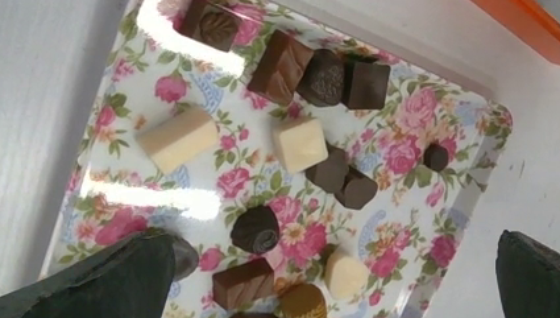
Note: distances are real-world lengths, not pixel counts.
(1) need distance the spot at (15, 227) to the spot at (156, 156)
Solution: 74mm
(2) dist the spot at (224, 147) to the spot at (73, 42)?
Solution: 94mm
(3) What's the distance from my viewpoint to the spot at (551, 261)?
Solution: 110mm
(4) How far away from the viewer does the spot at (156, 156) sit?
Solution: 282mm
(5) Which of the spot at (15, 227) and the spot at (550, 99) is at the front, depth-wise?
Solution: the spot at (15, 227)
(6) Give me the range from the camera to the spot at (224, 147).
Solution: 318mm
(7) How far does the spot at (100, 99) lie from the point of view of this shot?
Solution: 266mm
